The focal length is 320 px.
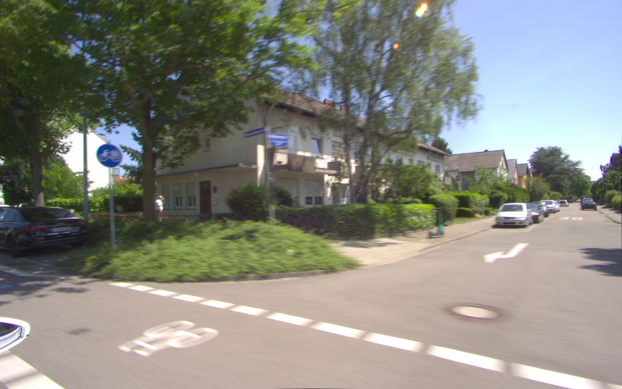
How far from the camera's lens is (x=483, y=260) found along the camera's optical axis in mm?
8868

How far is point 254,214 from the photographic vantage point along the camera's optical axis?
42.9ft

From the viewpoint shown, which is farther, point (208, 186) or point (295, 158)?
point (208, 186)

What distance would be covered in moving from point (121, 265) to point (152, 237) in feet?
5.56

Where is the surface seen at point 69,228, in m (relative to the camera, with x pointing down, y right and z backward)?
(0.85, -7.70, -10.12)

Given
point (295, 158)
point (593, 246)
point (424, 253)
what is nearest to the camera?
point (424, 253)

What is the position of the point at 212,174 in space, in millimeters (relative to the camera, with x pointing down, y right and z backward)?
(-1559, -6092, -19574)

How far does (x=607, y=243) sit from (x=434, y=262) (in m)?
8.55

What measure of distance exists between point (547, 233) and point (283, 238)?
14493 millimetres

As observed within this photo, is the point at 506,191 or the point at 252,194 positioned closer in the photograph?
the point at 252,194

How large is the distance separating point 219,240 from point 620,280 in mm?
8934

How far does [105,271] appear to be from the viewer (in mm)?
7097

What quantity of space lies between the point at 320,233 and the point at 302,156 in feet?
21.8

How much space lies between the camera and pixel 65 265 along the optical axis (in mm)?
8153

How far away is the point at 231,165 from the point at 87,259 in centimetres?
1141

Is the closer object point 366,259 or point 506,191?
point 366,259

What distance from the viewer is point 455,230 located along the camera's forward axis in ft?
56.2

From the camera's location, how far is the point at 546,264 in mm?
8040

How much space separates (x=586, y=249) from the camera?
10566 millimetres

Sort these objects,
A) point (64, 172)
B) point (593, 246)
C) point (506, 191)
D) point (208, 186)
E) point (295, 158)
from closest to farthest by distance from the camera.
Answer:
point (593, 246)
point (295, 158)
point (208, 186)
point (64, 172)
point (506, 191)

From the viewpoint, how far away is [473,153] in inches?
2420

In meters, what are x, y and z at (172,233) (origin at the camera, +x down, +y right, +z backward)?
(0.89, -3.84, -8.80)

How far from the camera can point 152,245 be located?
25.4 ft
